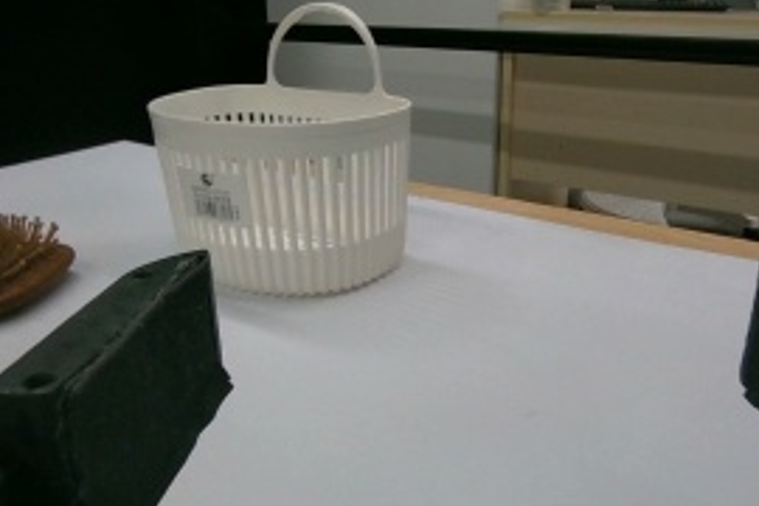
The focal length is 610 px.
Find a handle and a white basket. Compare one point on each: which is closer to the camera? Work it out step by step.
Handle: pixel (327, 7), depth ≈ 37.7 cm
White basket: pixel (282, 156), depth ≈ 30.9 cm
Comparison: 30.9 < 37.7
Answer: white basket
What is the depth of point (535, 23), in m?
1.385
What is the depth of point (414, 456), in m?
0.227
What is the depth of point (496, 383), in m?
0.271
